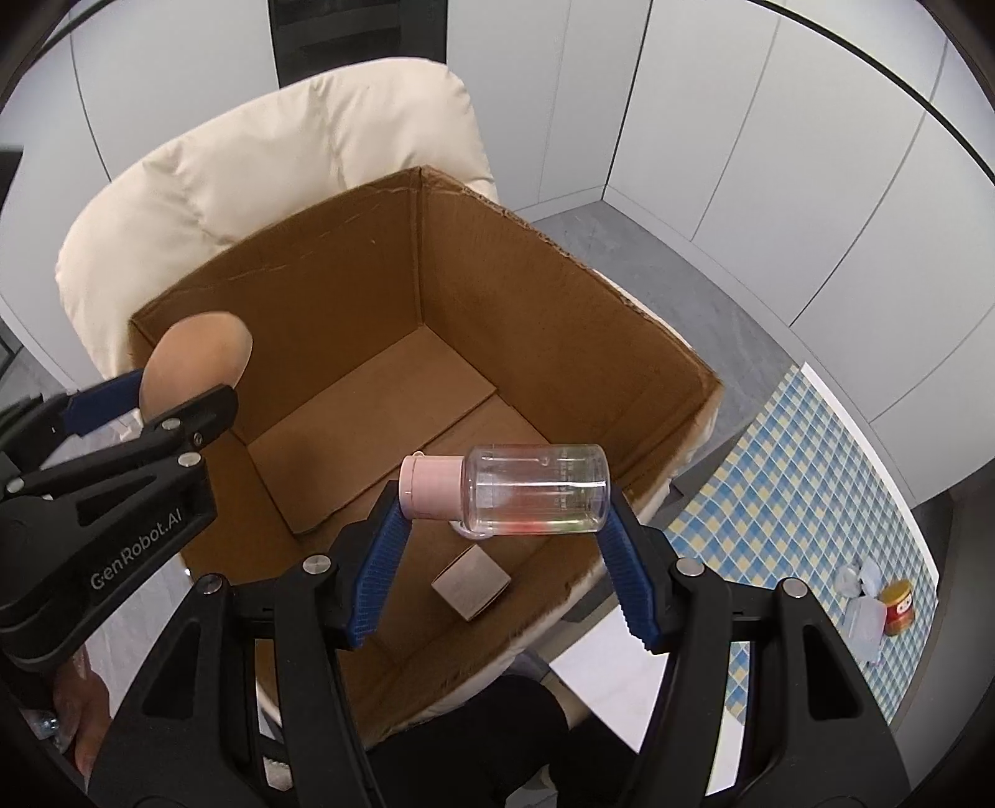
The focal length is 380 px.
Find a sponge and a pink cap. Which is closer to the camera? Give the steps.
Sponge: pixel (197, 357), depth ≈ 12.9 cm
Pink cap: pixel (432, 488), depth ≈ 10.5 cm
Depths: 10.5 < 12.9
Closer: pink cap
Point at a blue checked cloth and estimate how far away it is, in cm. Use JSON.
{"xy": [797, 497], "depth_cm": 34.2}
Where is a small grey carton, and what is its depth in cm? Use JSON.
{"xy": [471, 580], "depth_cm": 27.8}
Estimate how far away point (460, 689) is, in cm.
11.6
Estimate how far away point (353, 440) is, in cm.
37.9
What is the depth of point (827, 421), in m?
0.401
